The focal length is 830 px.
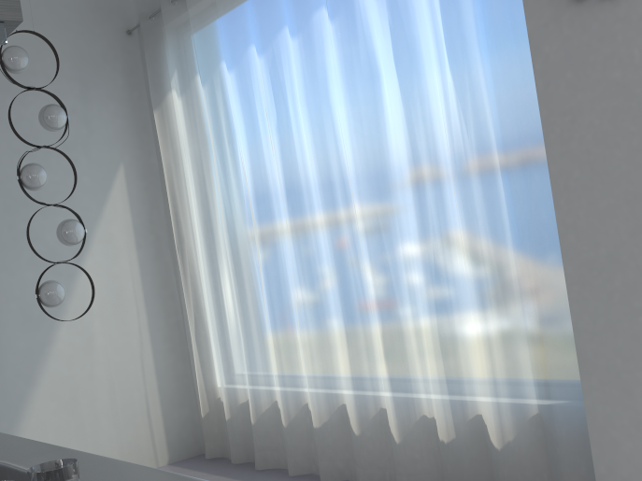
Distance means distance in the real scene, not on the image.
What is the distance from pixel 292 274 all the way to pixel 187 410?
5.76 ft

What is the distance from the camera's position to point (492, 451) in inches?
145

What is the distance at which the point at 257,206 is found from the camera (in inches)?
192

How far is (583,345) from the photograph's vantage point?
321 centimetres

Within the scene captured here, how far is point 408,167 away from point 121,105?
2736 mm

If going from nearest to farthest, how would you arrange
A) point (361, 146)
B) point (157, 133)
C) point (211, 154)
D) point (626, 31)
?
1. point (626, 31)
2. point (361, 146)
3. point (211, 154)
4. point (157, 133)

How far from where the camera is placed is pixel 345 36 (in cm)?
415

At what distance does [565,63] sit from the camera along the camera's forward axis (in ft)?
10.3

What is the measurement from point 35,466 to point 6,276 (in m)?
4.31

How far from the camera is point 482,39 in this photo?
3554 mm

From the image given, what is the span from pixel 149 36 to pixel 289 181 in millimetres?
1796

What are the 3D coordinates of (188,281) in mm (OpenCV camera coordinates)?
(-908, 281, 5635)

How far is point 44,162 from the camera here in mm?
5444

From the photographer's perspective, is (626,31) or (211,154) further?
(211,154)

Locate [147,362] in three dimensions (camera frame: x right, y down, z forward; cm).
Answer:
(-121, 86, 573)

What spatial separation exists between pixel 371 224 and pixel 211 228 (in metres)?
1.58

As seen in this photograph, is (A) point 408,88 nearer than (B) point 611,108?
No

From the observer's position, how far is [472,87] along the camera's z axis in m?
3.62

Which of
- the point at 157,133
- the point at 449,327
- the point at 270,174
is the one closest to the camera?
the point at 449,327

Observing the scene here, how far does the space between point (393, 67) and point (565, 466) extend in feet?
6.28

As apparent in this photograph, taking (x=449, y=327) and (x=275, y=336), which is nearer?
(x=449, y=327)

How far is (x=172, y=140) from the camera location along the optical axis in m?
5.63

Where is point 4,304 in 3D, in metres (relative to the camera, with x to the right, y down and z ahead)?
(-2.00, 0.40, 5.17)
